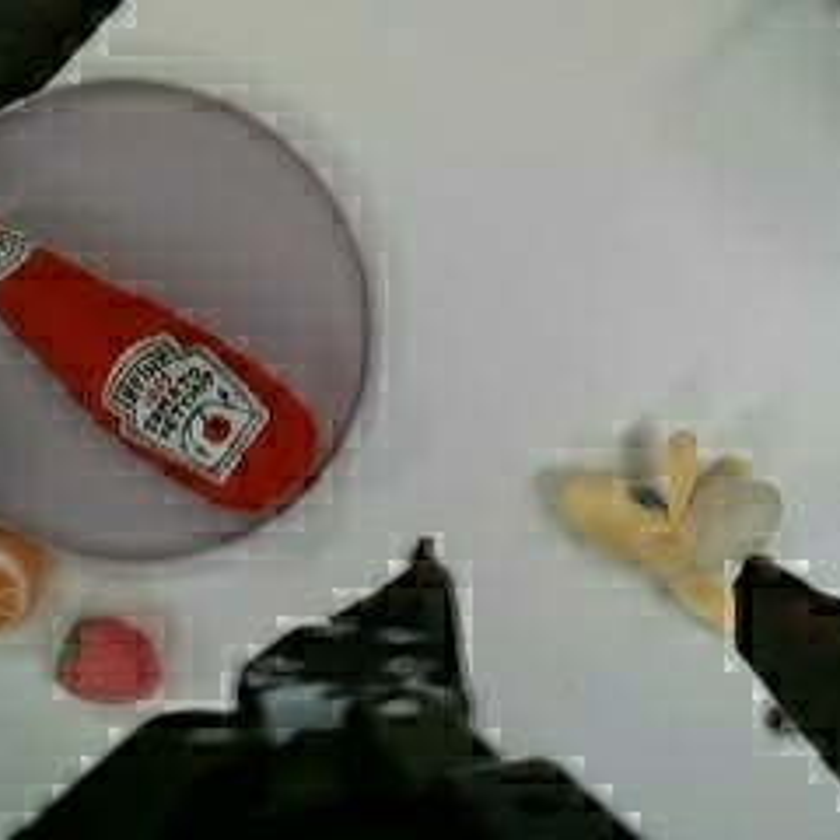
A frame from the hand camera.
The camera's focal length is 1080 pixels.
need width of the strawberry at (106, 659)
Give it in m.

It measures about 0.050 m.

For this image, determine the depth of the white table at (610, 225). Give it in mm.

Around 599 mm.

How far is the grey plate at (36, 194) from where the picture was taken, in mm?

Around 591 mm.

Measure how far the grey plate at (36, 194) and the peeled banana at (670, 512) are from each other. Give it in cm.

Close to 38.5 cm.

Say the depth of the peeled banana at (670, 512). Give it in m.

Depth: 0.580 m.

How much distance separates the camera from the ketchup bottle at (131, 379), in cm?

Estimated at 52.8 cm.

